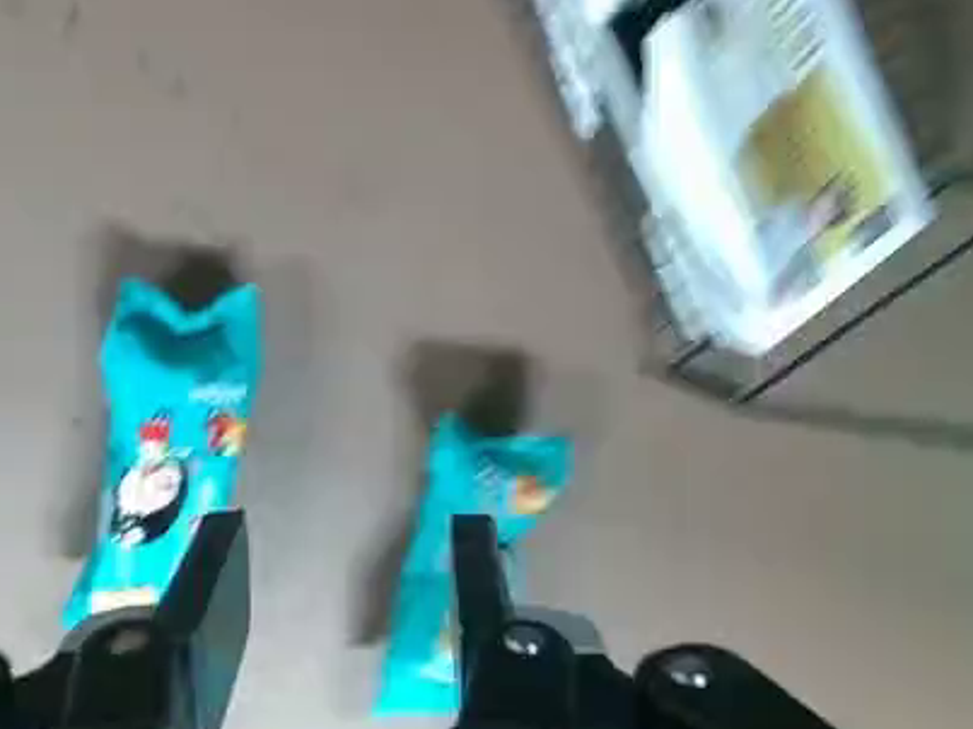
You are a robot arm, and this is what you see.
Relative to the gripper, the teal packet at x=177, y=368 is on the left.
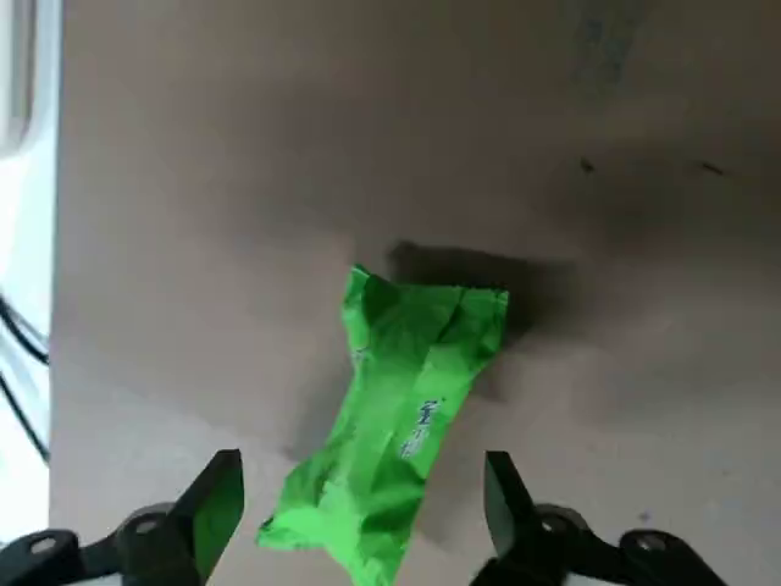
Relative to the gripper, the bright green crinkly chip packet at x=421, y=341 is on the right.
